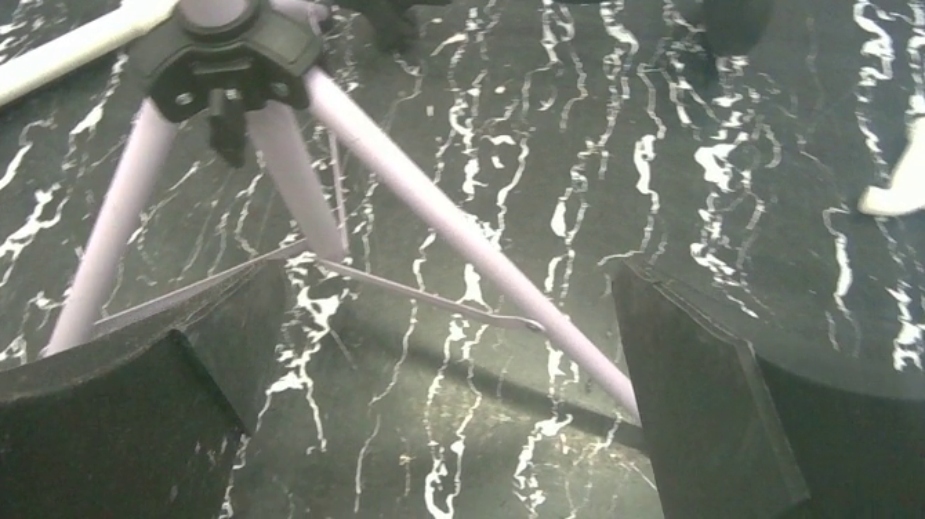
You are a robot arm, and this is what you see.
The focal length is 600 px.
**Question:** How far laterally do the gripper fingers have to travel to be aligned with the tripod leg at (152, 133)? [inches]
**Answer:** The left/right displacement of the tripod leg at (152, 133) relative to the tool tip is 3.7 inches to the left.

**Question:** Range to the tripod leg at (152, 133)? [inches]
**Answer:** The range from the camera to the tripod leg at (152, 133) is 8.0 inches.

